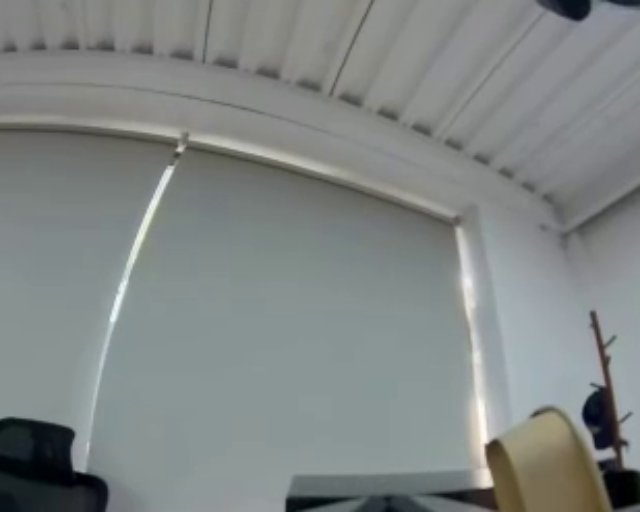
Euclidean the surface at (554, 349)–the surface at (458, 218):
1.05 m
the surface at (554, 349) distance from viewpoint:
1.47 m
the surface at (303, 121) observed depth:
1.74 m
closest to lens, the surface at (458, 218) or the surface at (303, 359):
the surface at (303, 359)
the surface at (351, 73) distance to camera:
1.70 m
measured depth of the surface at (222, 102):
1.66 m
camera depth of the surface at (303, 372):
1.22 m
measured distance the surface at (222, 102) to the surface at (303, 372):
1.43 m
